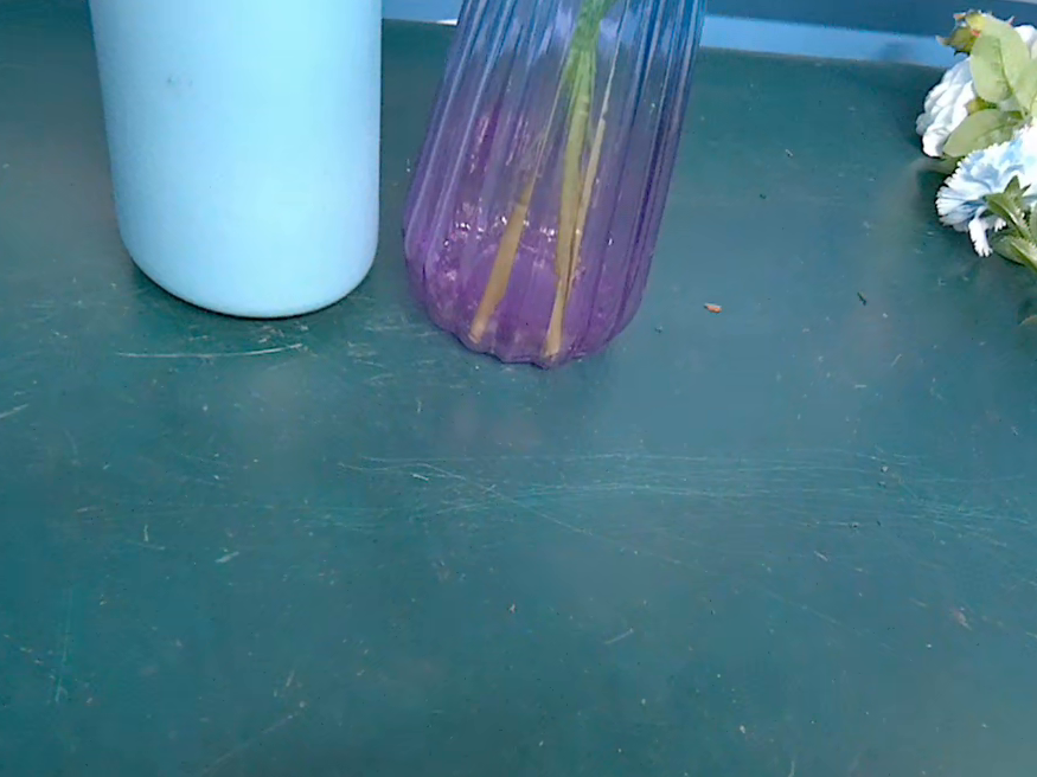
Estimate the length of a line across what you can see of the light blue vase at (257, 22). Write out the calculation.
Real size ≈ 8.1 cm
Edges: (94, 22), (378, 22)
Size in pixels = 378 − 94 = 284 px
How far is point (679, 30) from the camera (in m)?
0.25
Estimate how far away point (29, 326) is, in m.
0.27
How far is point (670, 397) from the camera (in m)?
0.34
